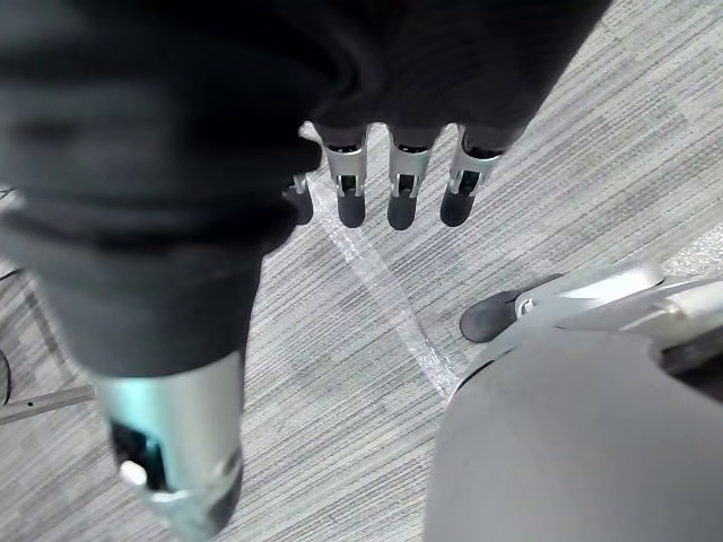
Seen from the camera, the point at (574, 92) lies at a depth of 50.4 centimetres.
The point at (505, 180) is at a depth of 53.3 centimetres.
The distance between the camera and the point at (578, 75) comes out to 50.1 centimetres.
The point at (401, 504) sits 57.9 centimetres from the camera.
